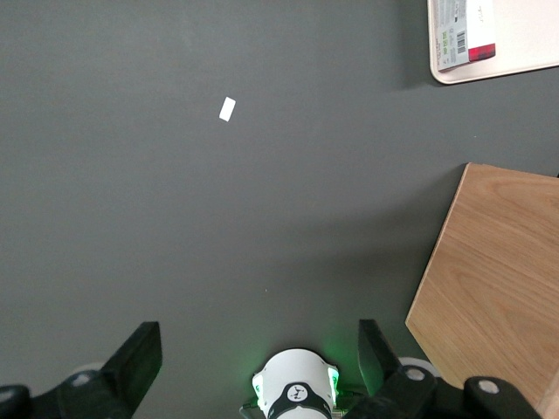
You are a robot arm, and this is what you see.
From where the camera stands, is point [535, 395] or point [179, 147] closer? Tell me briefly. -> Point [535, 395] is closer to the camera.
From where the camera stands, is point [239, 259] or the box located at [460, 33] closer? Tell me briefly. -> The box located at [460, 33] is closer to the camera.
What is the distance between point [158, 155] and the box located at [460, 33], measured point to point? Tell me briefly. -> Looks like 519 mm.
